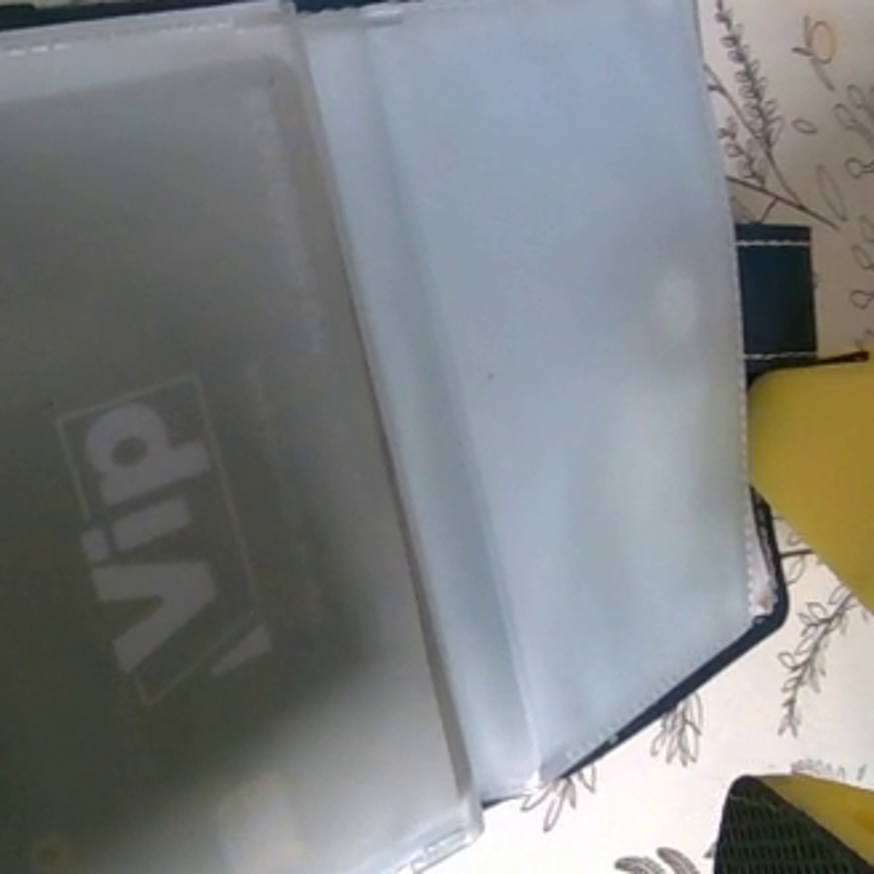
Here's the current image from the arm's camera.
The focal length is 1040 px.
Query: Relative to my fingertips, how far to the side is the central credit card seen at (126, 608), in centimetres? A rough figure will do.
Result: 2 to the left
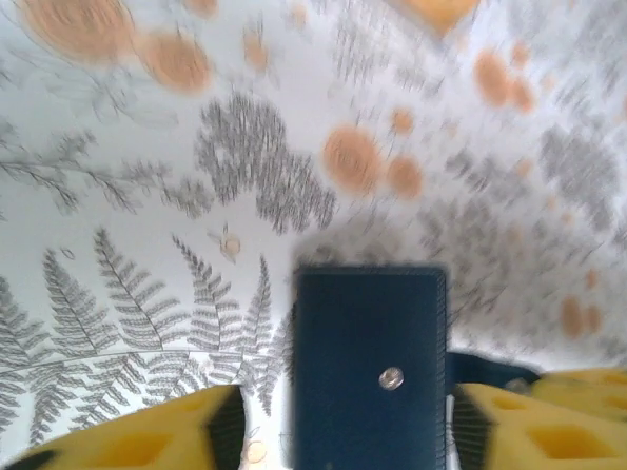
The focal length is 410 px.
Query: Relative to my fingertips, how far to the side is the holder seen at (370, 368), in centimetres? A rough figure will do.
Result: 1 to the right
